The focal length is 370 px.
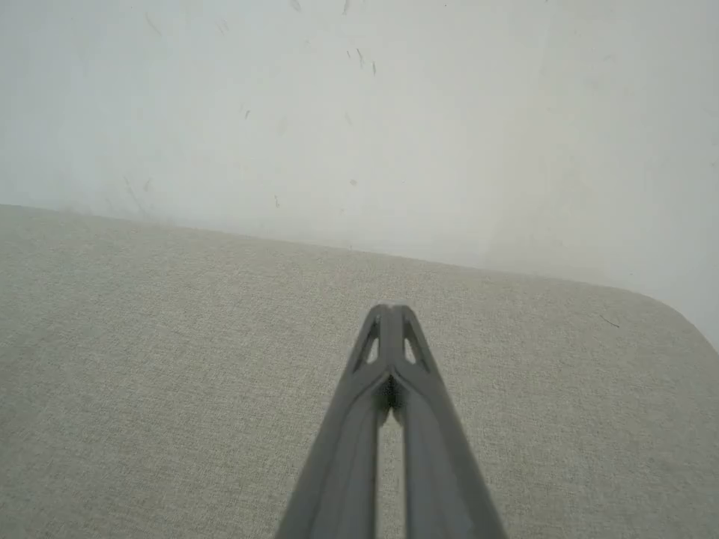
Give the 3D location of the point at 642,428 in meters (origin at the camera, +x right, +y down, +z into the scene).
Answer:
(0.209, 0.119, 0.251)

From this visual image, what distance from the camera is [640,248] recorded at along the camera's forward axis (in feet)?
1.611

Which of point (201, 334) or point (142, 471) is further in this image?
point (201, 334)

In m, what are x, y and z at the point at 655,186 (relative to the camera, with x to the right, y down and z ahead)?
(0.387, -0.109, 0.442)

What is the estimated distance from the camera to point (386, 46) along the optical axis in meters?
0.434

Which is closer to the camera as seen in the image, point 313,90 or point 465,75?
point 465,75

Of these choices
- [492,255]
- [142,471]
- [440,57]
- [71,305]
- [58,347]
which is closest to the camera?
[142,471]

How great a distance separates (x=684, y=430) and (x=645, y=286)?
343 mm

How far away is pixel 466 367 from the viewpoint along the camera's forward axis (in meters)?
0.290

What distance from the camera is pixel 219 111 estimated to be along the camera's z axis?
534mm

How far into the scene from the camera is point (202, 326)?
1.048ft

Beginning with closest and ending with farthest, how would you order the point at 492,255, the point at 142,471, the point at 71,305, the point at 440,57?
the point at 142,471 < the point at 71,305 < the point at 440,57 < the point at 492,255

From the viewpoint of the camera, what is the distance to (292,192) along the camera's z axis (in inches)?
22.80

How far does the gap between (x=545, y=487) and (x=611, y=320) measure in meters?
0.225

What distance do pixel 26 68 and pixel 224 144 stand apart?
0.321 metres

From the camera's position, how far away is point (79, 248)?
0.429 m

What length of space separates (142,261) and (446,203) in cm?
38.5

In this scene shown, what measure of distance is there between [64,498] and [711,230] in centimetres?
71.2

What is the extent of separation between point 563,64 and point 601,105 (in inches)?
2.72

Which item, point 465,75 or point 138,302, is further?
point 465,75

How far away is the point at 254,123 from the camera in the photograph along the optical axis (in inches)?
20.94

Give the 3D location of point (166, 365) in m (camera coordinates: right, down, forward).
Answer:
(-0.141, 0.071, 0.282)

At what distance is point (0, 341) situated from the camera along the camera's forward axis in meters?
0.299
